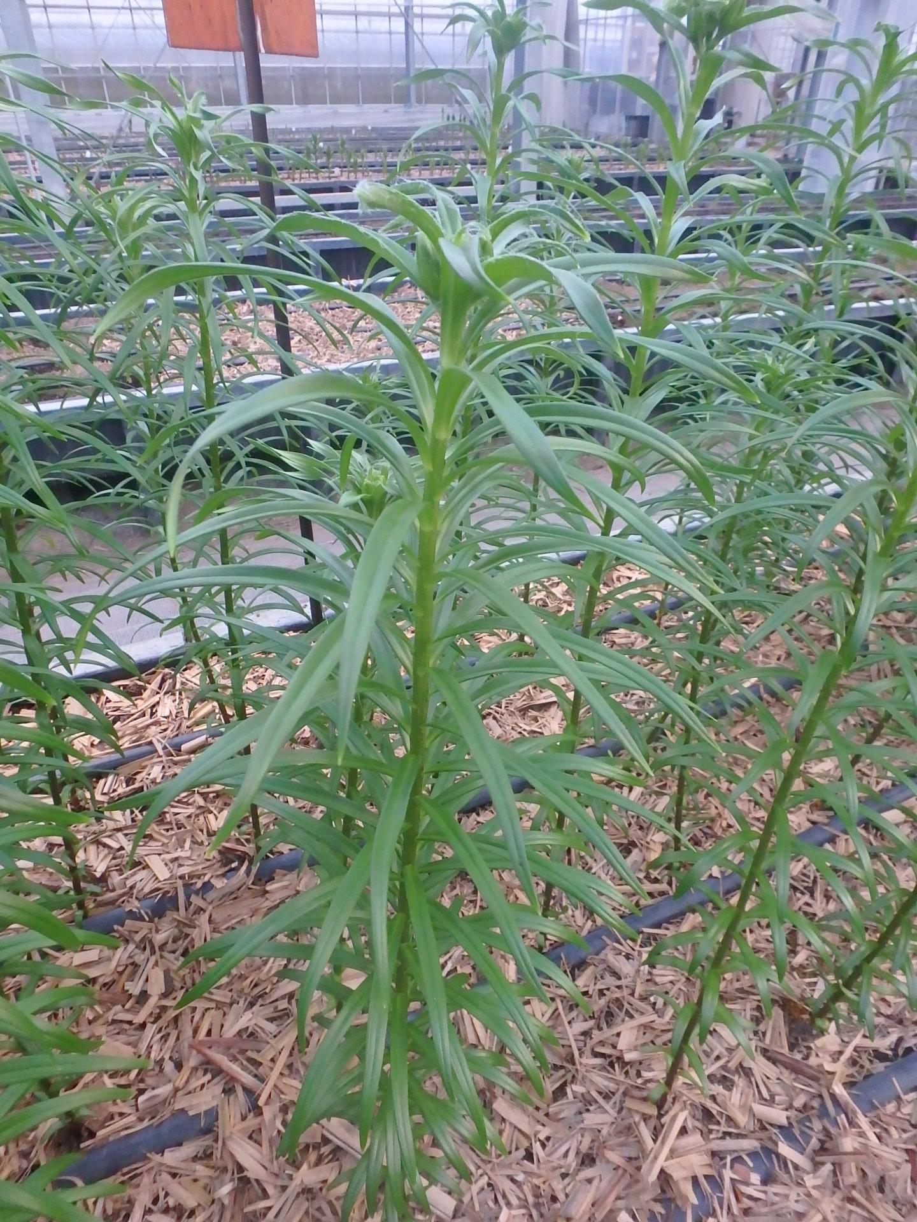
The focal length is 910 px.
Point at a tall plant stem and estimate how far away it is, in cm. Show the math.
Position in the image: (419, 692)
Edge pixels: (400, 1019), (434, 438)
Size in pixels = √((434 − 400)² + (1019 − 438)²) = 582 px
True size ≈ 27.3 cm
Depth = focal length × true size ÷ size in pixels = 910 × 27.3 ÷ 582 = 42.7 cm
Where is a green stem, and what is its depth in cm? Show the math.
Position in the image: (223, 554)
Edge pixels: (199, 294), (257, 847)
Size in pixels = √((257 − 199)² + (847 − 294)²) = 556 px
True size ≈ 41.3 cm
Depth = focal length × true size ÷ size in pixels = 910 × 41.3 ÷ 556 = 67.6 cm
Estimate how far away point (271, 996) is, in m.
0.67
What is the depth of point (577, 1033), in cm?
66.9
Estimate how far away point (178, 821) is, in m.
0.79
